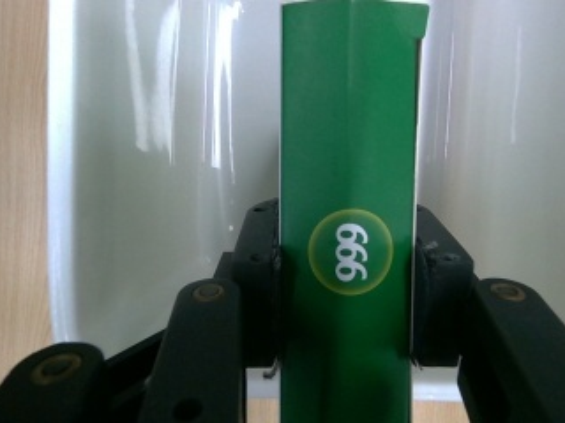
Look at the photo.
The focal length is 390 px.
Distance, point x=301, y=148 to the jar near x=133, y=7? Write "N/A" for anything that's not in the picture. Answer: N/A
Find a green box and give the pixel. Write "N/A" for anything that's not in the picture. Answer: x=348, y=177
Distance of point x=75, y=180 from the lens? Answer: ~4.4 in
